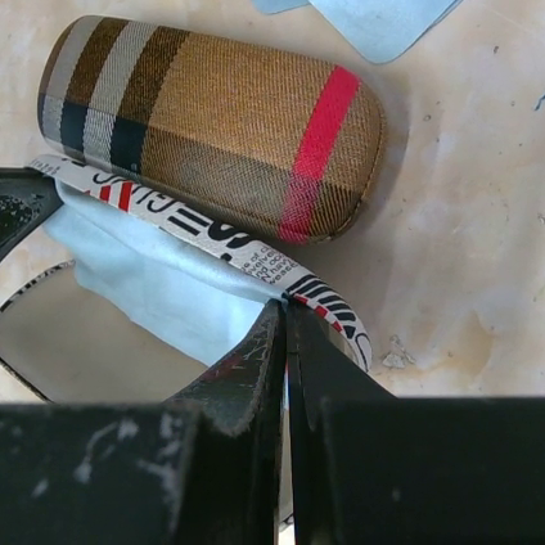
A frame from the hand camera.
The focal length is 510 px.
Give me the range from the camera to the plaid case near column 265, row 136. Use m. 0.157 m
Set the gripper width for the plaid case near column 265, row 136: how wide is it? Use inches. 2.2 in
